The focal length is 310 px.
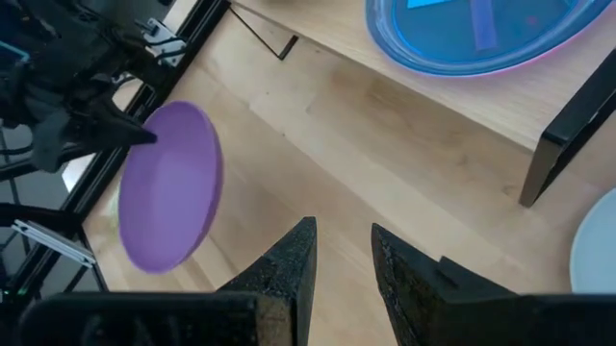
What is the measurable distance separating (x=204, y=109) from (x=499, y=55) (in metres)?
0.48

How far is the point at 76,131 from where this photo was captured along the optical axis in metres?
0.33

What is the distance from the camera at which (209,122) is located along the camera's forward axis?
322 mm

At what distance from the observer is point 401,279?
7.7 cm

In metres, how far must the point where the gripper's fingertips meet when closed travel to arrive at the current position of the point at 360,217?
0.27

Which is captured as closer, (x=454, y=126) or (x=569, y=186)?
(x=569, y=186)

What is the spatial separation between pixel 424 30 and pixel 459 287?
21.9 cm

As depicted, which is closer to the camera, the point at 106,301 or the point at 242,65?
the point at 106,301

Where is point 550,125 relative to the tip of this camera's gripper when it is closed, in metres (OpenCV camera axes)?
(0.107, -0.043, 0.041)

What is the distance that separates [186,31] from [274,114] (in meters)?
0.31

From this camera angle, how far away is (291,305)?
5.9 cm

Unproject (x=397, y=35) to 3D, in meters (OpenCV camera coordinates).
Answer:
(0.067, -0.107, 0.235)

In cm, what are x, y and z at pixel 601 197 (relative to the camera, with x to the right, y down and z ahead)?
(25.6, 1.9, 27.0)

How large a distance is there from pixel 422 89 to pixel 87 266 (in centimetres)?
68.6

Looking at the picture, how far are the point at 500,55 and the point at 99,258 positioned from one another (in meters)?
0.70

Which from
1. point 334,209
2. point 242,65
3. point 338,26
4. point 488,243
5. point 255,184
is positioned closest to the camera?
point 338,26

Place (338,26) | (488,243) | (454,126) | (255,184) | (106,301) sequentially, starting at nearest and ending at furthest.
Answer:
(106,301) → (338,26) → (488,243) → (454,126) → (255,184)

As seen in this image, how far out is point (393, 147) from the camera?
37.4 centimetres

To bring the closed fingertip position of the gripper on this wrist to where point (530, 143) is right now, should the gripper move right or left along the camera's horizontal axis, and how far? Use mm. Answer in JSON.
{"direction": "right", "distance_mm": 118}

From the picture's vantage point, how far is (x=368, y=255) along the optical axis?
35.4 centimetres

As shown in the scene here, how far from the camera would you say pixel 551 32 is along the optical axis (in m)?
0.18

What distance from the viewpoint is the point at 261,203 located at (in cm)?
44.6

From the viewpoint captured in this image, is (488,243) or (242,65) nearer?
(488,243)

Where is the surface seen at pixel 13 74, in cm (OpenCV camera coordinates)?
(-30.1, -10.3, 31.4)

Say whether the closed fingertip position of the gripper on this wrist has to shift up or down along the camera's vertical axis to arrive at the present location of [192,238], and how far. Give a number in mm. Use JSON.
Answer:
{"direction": "down", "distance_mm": 42}

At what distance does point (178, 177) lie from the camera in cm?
34.9

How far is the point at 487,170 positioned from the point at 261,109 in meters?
0.33
